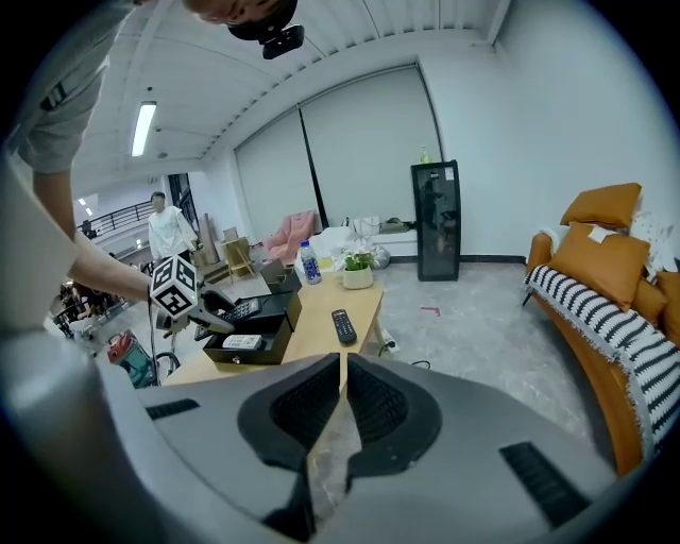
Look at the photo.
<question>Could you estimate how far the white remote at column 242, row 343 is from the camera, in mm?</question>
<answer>I'd estimate 394mm.</answer>
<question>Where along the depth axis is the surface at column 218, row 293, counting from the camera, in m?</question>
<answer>The surface at column 218, row 293 sits about 0.33m away.</answer>
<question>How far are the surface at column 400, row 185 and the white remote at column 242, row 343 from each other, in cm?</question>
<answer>Just about 214cm.</answer>
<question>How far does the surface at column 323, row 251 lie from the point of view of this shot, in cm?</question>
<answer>That's 205cm.</answer>
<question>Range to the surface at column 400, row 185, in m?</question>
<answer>Close to 1.78m.</answer>
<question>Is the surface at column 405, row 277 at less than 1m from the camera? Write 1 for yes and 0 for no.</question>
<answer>0</answer>
